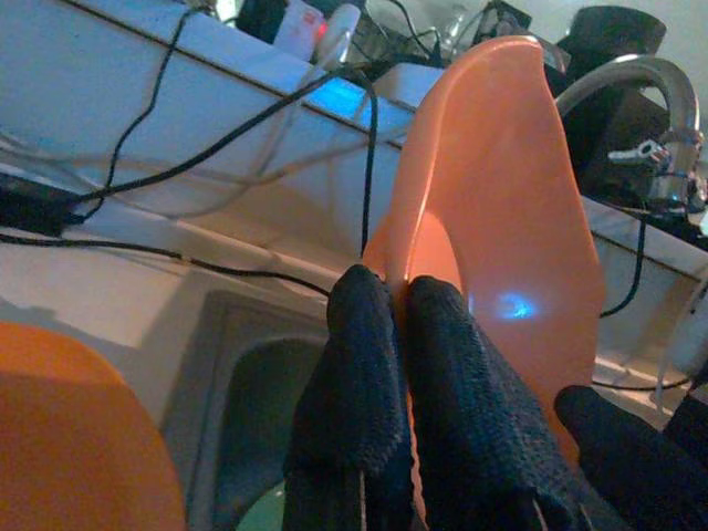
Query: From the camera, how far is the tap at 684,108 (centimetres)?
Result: 30.7 centimetres
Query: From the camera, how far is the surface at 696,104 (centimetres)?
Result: 30.5 centimetres
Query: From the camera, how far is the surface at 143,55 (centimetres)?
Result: 41.1 centimetres
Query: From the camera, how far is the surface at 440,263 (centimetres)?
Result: 22.8 centimetres
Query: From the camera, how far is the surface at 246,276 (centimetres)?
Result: 49.5 centimetres
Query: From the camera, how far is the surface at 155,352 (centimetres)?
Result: 31.2 centimetres
